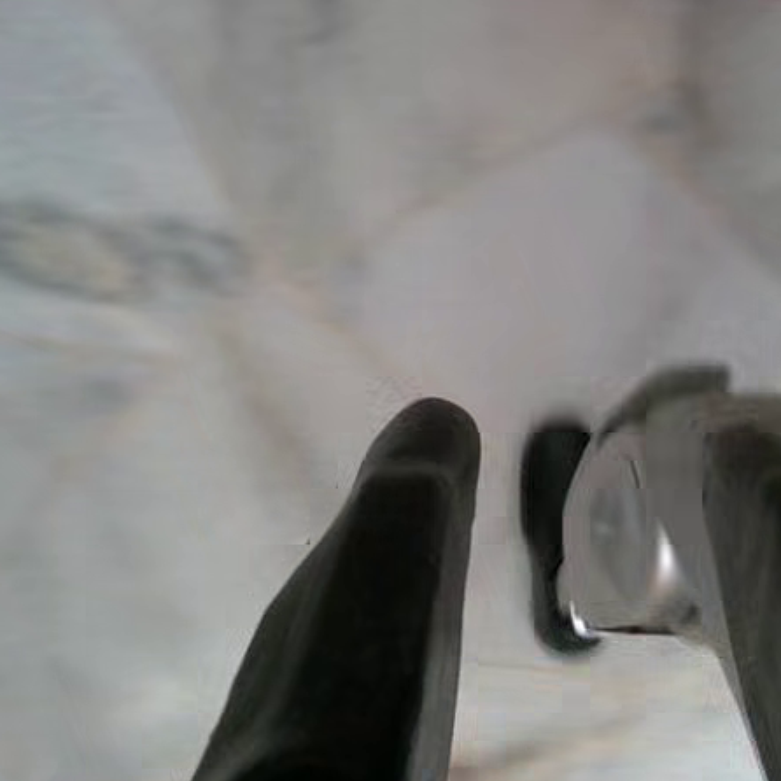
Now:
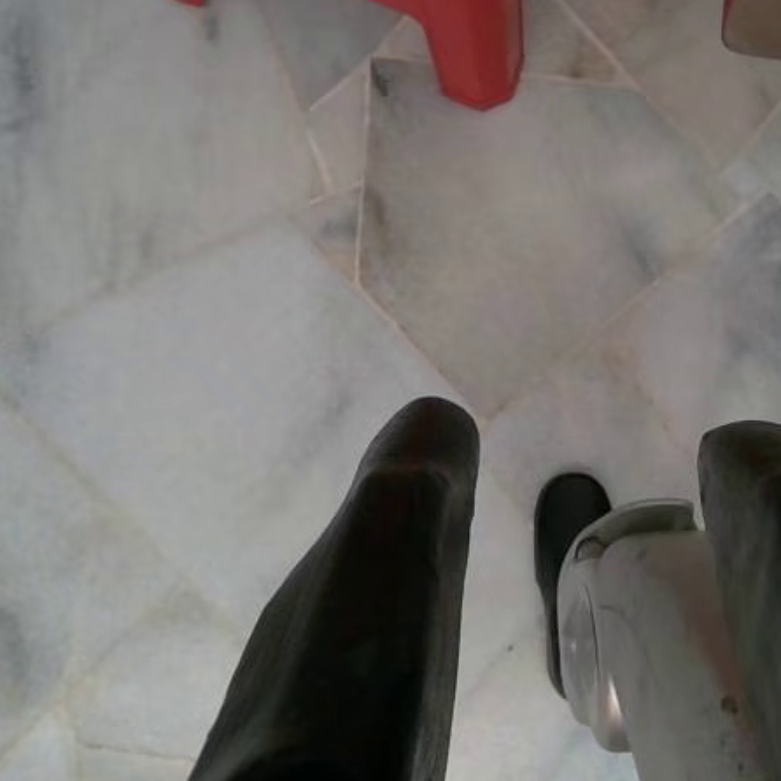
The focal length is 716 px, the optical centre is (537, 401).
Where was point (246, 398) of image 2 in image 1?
[575, 304]
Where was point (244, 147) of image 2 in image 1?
[552, 44]
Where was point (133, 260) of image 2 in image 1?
[448, 169]
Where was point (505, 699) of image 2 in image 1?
out of view
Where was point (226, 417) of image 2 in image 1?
[557, 325]
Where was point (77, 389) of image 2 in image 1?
[403, 306]
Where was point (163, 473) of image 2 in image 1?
[497, 386]
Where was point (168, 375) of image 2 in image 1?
[494, 286]
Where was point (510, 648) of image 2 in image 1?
out of view
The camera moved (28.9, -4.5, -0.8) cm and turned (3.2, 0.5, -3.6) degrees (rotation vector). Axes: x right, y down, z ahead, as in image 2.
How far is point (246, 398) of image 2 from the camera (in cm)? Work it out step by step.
Match in image 1: (575, 304)
Lens distortion: small
Without the rotation = (575, 304) rotated by (-3.2, -0.5, 3.6) degrees = (573, 347)
Disparity in x = 573 - 246 = 327 px
Pixels from centre = 573 - 537 = 36 px
Depth = (focal length · move right - pixels from centre · move ahead) / disparity = (716 · 28.9 - 36 · (-0.8)) / 327 = (20692.4 - (-28.8)) / 327 = 20721.2 / 327 = 63.4 cm
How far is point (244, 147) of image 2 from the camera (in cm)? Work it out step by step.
Match in image 1: (552, 44)
Lens distortion: small
Without the rotation = (552, 44) rotated by (-3.2, -0.5, 3.6) degrees = (566, 94)
Disparity in x = 566 - 244 = 322 px
Pixels from centre = 566 - 537 = 29 px
Depth = (focal length · move right - pixels from centre · move ahead) / disparity = (716 · 28.9 - 29 · (-0.8)) / 322 = (20692.4 - (-23.2)) / 322 = 20715.6 / 322 = 64.3 cm
